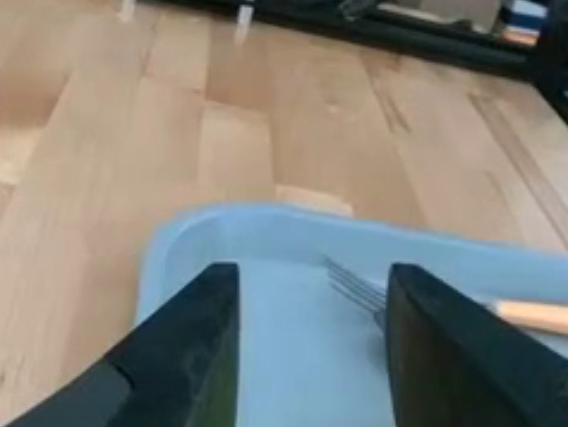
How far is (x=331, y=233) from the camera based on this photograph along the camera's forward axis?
0.41 meters

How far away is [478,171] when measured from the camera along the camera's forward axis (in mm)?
577

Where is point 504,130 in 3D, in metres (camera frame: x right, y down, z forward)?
(0.185, -0.071, 0.662)

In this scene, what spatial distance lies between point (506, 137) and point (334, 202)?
0.782ft

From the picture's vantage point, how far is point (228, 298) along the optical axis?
0.09m

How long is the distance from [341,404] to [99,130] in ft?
0.80

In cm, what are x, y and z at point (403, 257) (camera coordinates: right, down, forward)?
(6.2, 2.3, 41.7)

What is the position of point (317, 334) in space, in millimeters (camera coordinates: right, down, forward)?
(15, 55, 363)

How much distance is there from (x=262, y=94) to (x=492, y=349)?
1.740ft

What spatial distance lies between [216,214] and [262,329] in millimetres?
63

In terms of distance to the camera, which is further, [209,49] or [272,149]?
[209,49]

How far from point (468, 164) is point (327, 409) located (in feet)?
1.01

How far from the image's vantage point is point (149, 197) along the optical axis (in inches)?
16.85

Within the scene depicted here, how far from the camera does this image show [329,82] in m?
0.66

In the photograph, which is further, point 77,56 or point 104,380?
point 77,56

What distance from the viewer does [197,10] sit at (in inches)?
28.95

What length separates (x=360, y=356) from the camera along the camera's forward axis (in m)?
0.36

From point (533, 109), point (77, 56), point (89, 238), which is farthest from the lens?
point (533, 109)

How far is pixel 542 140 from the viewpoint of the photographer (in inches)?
26.35

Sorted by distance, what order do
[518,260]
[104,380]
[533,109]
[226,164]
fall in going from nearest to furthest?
[104,380], [518,260], [226,164], [533,109]

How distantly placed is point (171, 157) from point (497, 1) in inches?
29.01

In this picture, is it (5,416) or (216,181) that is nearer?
(5,416)

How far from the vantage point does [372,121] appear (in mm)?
609
